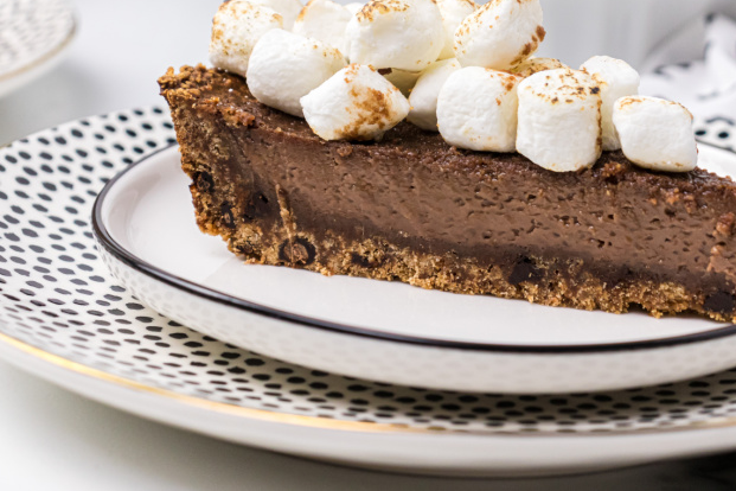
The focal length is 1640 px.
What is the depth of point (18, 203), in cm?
31.3
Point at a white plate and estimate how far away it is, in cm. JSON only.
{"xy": [467, 324], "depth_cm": 28.7}
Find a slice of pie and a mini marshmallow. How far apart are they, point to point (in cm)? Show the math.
Slice of pie: pixel (462, 212), depth ≈ 30.1 cm
Mini marshmallow: pixel (354, 104), depth ≈ 29.1 cm
Difference in the image plane ≈ 2.7 cm
Depth difference = 30.1 - 29.1 = 1.0 cm
Straight-line distance = √(difference in the image plane² + depth difference²) = √(2.7² + 1.0²) = 2.9 cm
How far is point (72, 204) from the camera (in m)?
0.32
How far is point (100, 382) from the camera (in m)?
0.25
